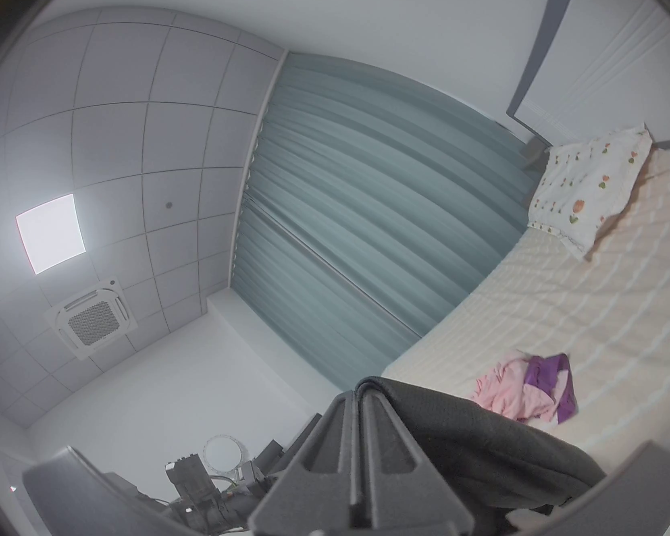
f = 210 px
How far does point (186, 359) sit from point (306, 152) in m? Answer in a sentence.
I'd say 3.10 m.
How far does point (509, 313) sit from point (233, 439) in m? Answer in a sentence.
I'd say 3.11 m.
How far does point (446, 278) sit from point (382, 325) in m? Answer in a sentence.
I'd say 0.79 m.
Compute the depth of point (186, 359) in camera coordinates. Answer in m. Tell me briefly.
Estimated at 2.51 m.
Is the distance from the camera to point (509, 313) smaller than the distance from the camera to point (233, 439)? Yes or no?
Yes.
Check whether point (239, 165) lies at a greater depth than point (446, 278). Yes or no?
Yes.
Please verify whether the lens is less than 1 m from point (382, 325). Yes or no?
No.
